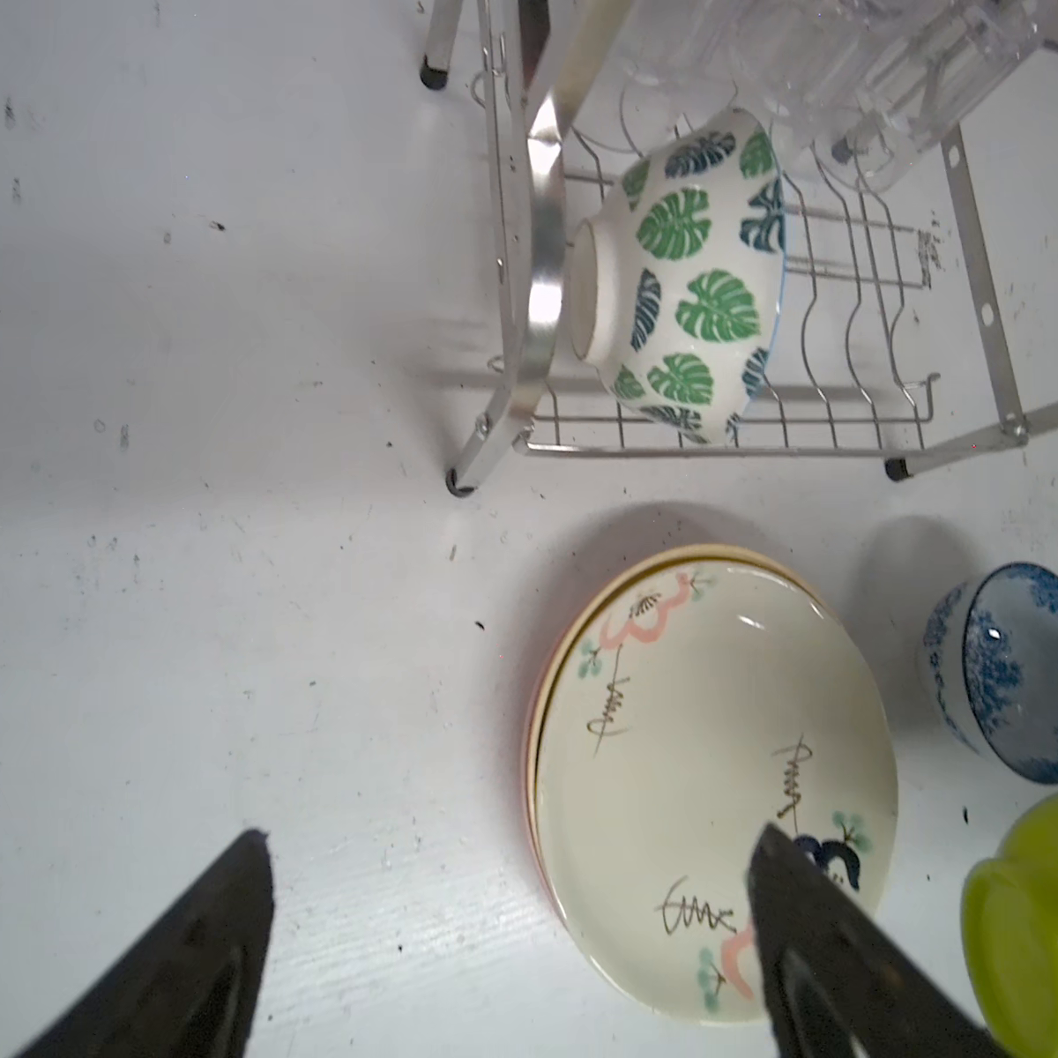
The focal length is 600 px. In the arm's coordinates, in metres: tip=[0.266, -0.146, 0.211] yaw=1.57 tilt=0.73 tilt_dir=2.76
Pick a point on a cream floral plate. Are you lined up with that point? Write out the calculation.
Cream floral plate: pixel (713, 725)
Where the gripper would land if lowered straight down: (367, 719)
Offset right in the picture ≈ 0.174 m
Offset up in the picture ≈ -0.007 m
Picture right, in the arm's axes = (cos(yaw), sin(yaw)) = (cos(1.57), sin(1.57)) = (0.001, 1.000)
Picture up, in the arm's axes = (-sin(yaw), cos(yaw)) = (-1.000, 0.001)
Move = offset right × picture right + offset up × picture up = 0.174 × (0.001, 1.000) + (-0.007) × (-1.000, 0.001) = (0.007, 0.174) m
New position = tip + move = (0.266, -0.146) + (0.007, 0.174) = (0.273, 0.028) m
Length of the move = √(0.007² + 0.174²) = 0.174 m
Lined up (within 0.02 m)? 0.174 ≥ 0.02, so no
